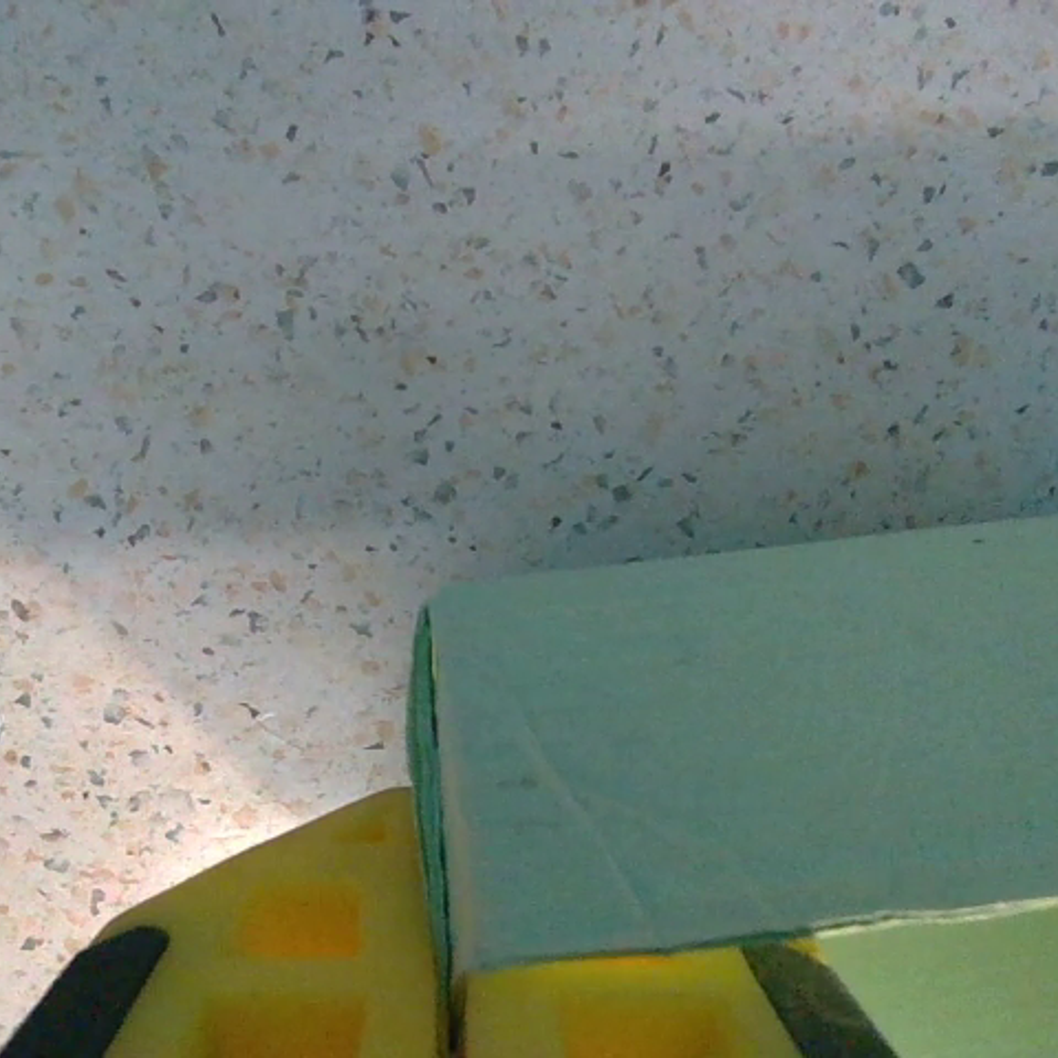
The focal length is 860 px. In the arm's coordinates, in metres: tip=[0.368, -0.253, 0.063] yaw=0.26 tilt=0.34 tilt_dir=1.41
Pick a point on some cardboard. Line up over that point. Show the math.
Cardboard: pixel (677, 754)
Spot straight below the gripper: (411, 683)
Error right in the picture ≈ 0.018 m
Error up in the picture ≈ 0.017 m, after correcting for the viewing angle (in raw pixels, the point is below the landing spot)
Picture right, in the arm's axes = (cos(yaw), sin(yaw)) = (cos(0.26), sin(0.26)) = (0.966, 0.257)
Picture up, in the arm's axes = (-sin(yaw), cos(yaw)) = (-0.257, 0.966)
Move = error right · picture right + error up · picture up = 0.018 · (0.966, 0.257) + 0.017 · (-0.257, 0.966) = (0.013, 0.021) m
New position = tip + move = (0.368, -0.253) + (0.013, 0.021) = (0.381, -0.232) m
Length of the move = √(0.013² + 0.021²) = 0.025 m
Lined up before moving (within 0.02 m)? 0.025 ≥ 0.02, so no
